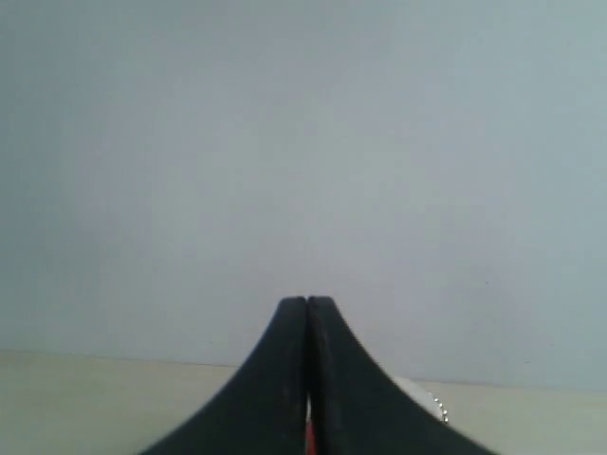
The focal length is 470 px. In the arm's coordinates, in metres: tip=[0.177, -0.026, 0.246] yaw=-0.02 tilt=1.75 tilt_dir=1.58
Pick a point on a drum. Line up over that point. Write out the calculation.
Drum: at (422, 393)
Spot straight below the gripper: below the image
Offset right in the image ≈ 0.150 m
Offset up in the image ≈ 0.315 m
Image right, in the arm's axes = (cos(yaw), sin(yaw)) = (cos(-0.02), sin(-0.02)) = (1.000, -0.020)
Image up, in the arm's axes = (-sin(yaw), cos(yaw)) = (0.020, 1.000)
Move = offset right * image right + offset up * image up = 0.150 * (1.000, -0.020) + 0.315 * (0.020, 1.000) = (0.156, 0.312) m
Target = tip + move = (0.177, -0.026) + (0.156, 0.312) = (0.333, 0.286) m
Length of the move = sqrt(0.156^2 + 0.312^2) = 0.349 m
Lined up before the move (within 0.02 m)? 0.349 >= 0.02, so no
